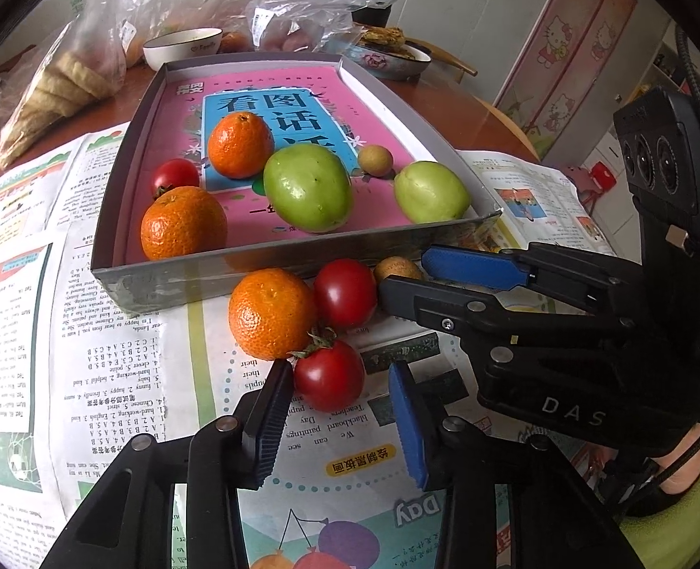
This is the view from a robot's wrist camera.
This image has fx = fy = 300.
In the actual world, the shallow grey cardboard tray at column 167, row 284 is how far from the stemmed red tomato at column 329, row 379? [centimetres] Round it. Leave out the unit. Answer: 8
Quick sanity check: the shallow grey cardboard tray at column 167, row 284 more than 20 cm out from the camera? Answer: no
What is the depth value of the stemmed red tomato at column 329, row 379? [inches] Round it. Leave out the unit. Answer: 4
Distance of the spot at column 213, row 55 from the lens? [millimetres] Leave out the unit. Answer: 239
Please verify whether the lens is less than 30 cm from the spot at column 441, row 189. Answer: yes
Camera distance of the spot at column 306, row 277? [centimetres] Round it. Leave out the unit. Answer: 15
